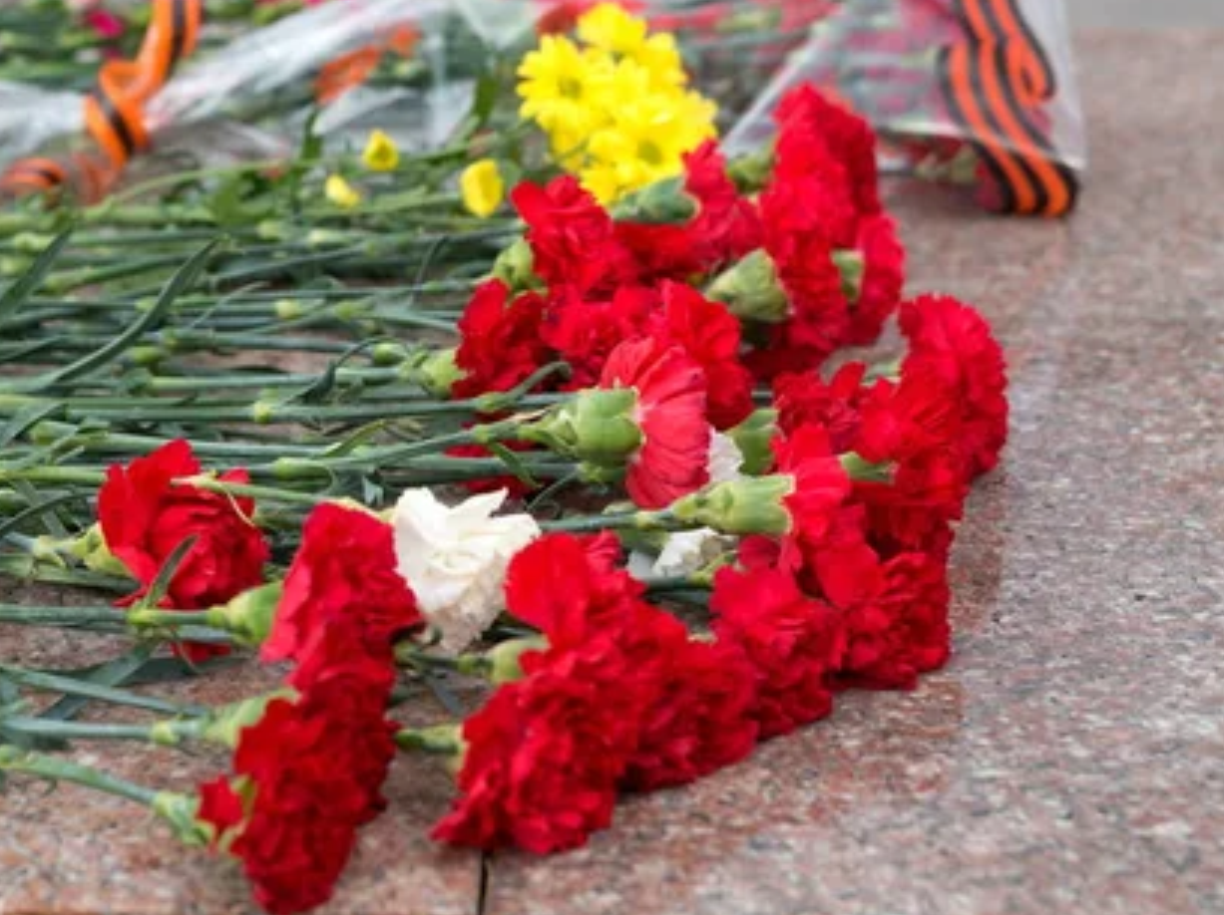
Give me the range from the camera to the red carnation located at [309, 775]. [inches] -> About 35.5 in
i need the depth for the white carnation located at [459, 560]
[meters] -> About 0.969 m
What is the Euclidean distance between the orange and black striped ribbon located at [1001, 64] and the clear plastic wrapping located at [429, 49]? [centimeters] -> About 22.6 cm
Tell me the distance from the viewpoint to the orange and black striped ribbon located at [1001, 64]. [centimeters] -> About 142.8 cm
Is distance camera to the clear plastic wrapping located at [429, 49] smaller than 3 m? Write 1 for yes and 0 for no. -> 1
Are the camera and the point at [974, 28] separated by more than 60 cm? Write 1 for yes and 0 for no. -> 1
